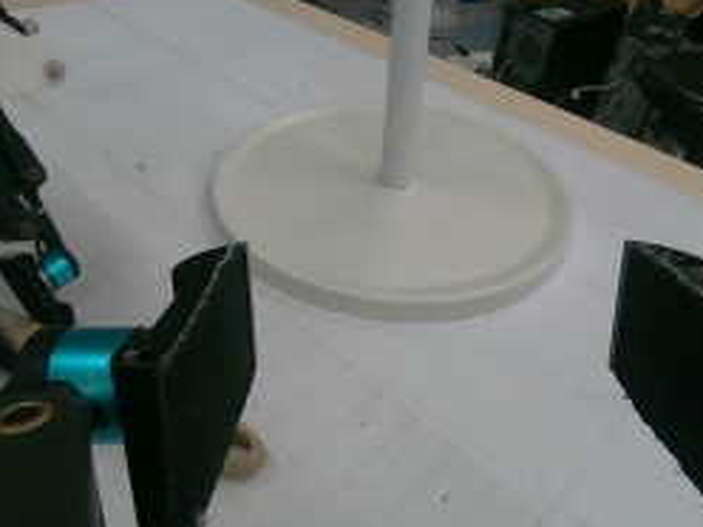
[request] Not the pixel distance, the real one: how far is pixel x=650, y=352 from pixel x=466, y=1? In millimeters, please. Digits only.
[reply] 2747
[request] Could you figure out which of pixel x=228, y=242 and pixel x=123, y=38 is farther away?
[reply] pixel x=123, y=38
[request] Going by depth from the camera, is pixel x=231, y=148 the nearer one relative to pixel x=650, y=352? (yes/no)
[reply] No
